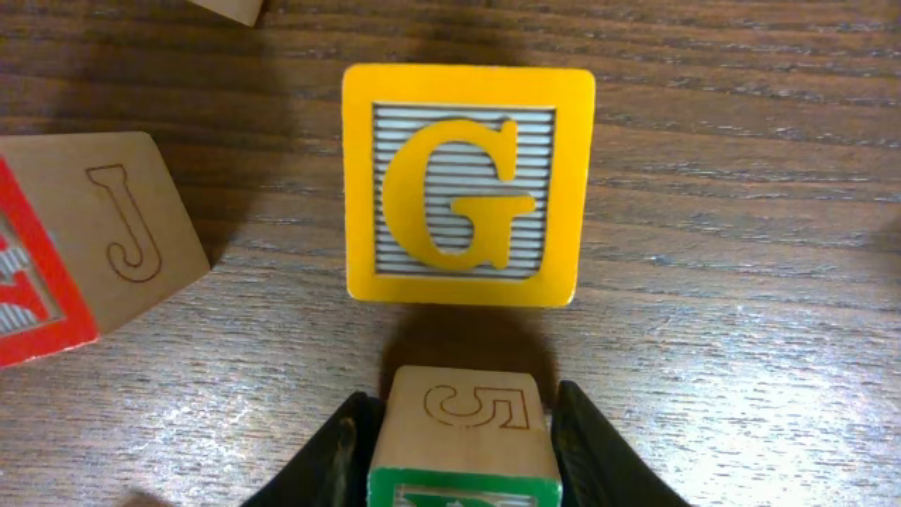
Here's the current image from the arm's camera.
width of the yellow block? 3.3 centimeters
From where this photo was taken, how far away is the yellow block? 6.0 centimeters
